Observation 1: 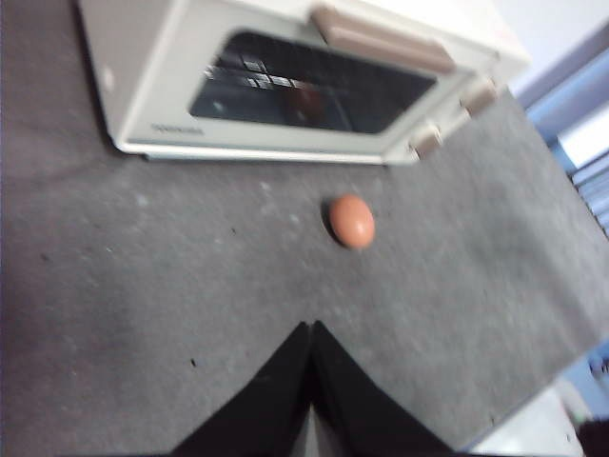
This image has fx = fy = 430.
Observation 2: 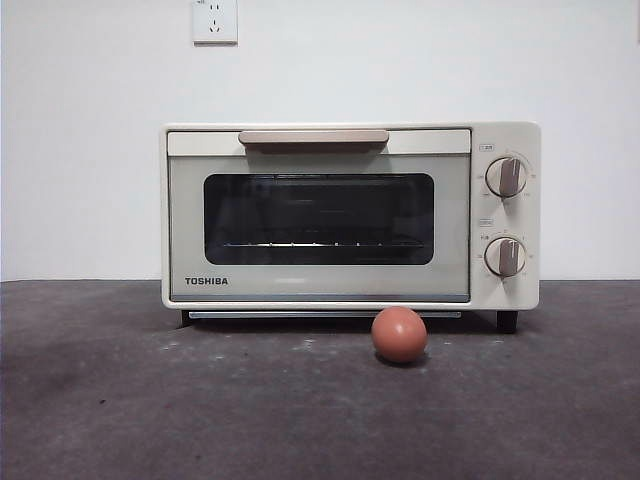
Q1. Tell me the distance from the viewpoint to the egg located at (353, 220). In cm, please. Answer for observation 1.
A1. Its depth is about 44.2 cm.

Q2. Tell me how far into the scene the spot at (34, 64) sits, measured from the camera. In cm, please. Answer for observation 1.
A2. Close to 35.9 cm.

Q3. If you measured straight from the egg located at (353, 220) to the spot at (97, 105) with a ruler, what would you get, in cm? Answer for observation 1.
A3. I get 25.6 cm.

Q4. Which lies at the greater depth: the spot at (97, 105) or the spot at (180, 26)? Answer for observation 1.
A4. The spot at (97, 105) is the farther one.

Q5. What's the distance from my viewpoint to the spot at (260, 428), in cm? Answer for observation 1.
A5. It's about 7.3 cm away.

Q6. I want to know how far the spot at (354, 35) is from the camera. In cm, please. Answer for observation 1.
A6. 27.2 cm from the camera.

